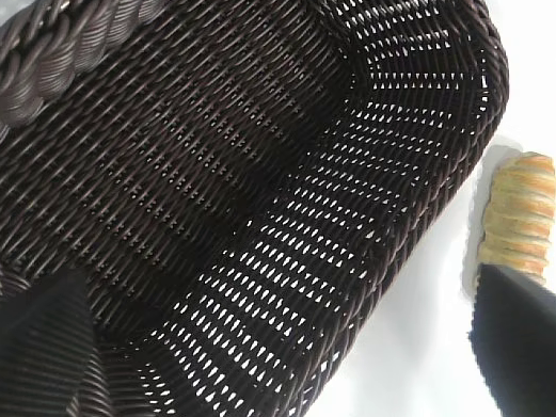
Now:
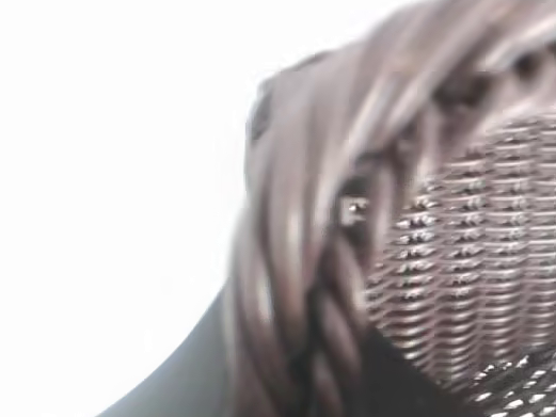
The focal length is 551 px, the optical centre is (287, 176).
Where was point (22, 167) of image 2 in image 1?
out of view
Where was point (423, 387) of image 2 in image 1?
on the gripper
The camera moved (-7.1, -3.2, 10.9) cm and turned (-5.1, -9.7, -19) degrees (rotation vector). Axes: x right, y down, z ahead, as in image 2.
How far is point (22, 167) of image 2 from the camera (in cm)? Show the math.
Same point in image 1: out of view, so can't triangulate
Depth ≈ 17.2 cm
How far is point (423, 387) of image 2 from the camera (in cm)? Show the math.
Same point in image 1: it moves with the camera, so can't triangulate
Depth ≈ 7.4 cm
